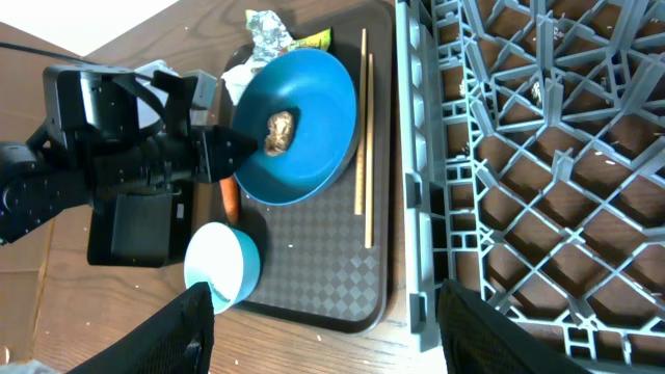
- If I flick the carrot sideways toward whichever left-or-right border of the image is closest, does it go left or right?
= left
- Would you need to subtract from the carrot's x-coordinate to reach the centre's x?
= no
